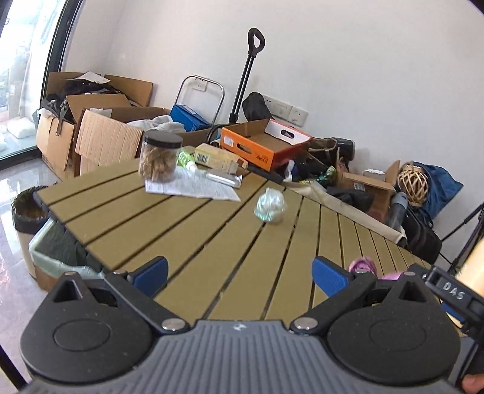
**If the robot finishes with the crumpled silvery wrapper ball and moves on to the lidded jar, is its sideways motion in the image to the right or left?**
left

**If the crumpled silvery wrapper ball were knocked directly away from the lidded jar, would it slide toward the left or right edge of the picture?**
right

